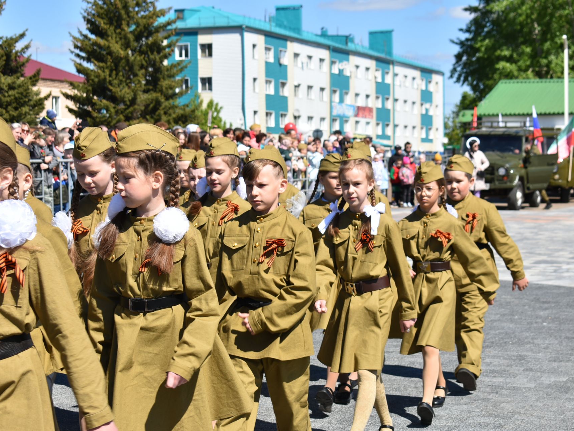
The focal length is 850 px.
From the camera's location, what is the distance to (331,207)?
19.7ft

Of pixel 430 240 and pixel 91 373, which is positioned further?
pixel 430 240

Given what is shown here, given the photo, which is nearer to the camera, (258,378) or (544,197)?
(258,378)

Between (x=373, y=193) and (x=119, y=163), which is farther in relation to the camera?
(x=373, y=193)

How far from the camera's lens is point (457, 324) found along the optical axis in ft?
23.1

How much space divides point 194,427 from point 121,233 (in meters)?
0.90

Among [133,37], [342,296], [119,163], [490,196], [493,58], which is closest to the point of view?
[119,163]

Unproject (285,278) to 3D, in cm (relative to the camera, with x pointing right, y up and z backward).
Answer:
(-1, -35, -474)

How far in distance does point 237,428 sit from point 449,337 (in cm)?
244

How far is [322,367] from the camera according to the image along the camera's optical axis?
25.8 ft

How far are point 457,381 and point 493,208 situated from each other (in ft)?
4.99

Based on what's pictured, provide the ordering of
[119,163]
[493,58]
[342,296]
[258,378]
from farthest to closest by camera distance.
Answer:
[493,58] > [342,296] > [258,378] > [119,163]

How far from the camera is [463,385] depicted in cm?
682

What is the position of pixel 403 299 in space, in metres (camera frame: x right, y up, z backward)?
(0.78, -0.56, -5.71)

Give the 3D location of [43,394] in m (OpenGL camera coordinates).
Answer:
(-0.88, -0.65, -3.06)

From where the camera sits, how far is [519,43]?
58.3m

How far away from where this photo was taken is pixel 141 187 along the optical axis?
3.67 meters

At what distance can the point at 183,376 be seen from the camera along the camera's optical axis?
3.48m

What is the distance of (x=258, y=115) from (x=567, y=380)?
201 ft

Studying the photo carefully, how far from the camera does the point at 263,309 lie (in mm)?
4601

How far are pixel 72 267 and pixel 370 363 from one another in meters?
2.16

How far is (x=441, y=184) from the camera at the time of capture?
6.48 metres

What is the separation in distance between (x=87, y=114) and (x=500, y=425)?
37709 millimetres
